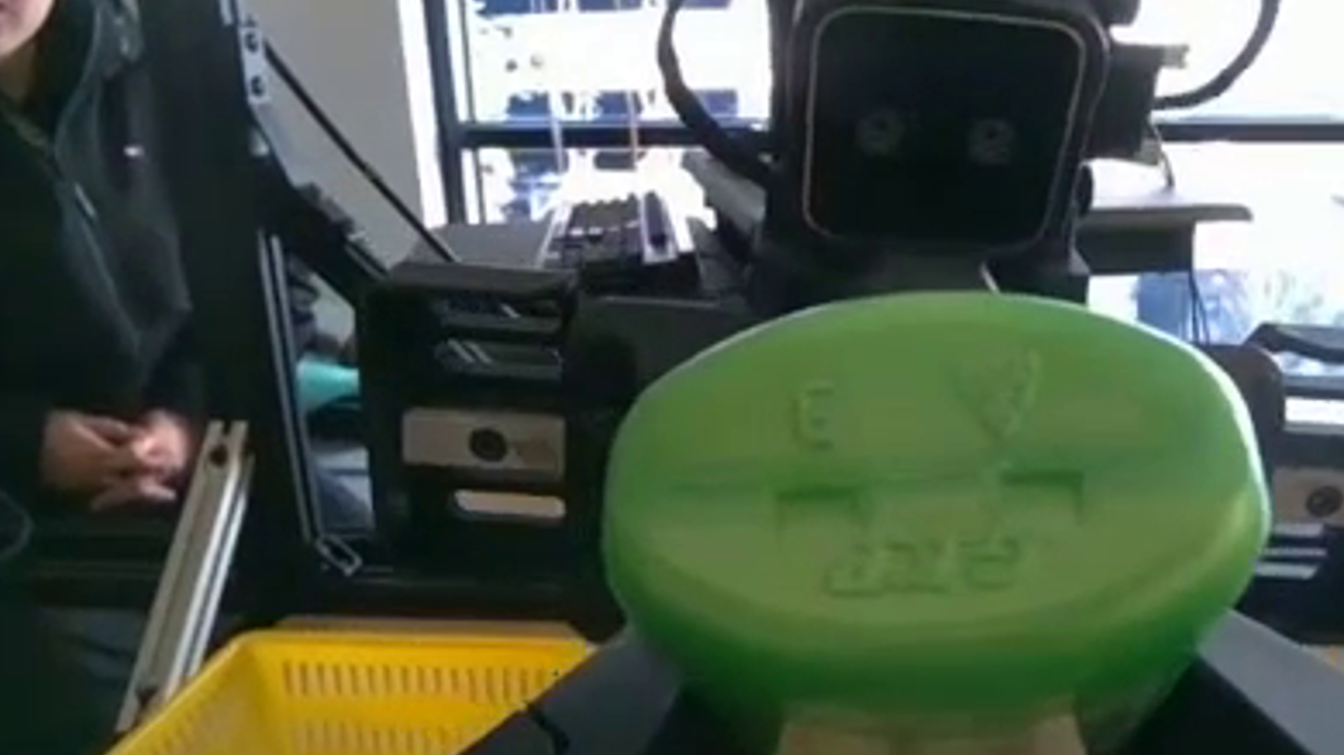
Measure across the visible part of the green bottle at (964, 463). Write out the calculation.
Actual size ≈ 3.7 cm
Edge pixels: (761, 736), (1081, 308)
Apparent size = √((1081 - 761)² + (736 - 308)²) = 534 px
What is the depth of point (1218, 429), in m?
0.072
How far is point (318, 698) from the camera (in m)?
0.452
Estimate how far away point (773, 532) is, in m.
0.070
